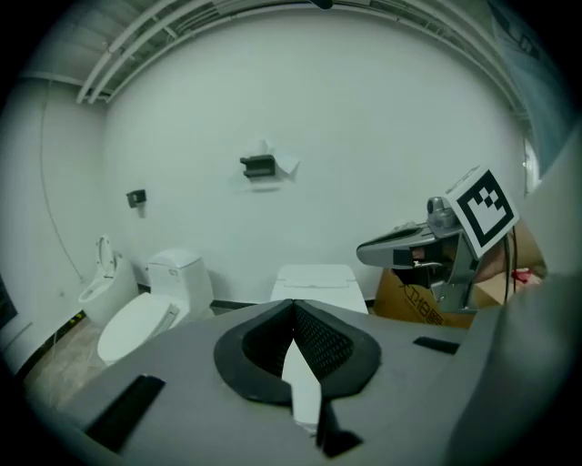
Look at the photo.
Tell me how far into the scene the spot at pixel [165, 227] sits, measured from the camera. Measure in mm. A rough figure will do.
848
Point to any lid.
[314, 280]
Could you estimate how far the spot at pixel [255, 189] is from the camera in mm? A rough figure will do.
748
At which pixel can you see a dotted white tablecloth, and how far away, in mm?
No dotted white tablecloth in view
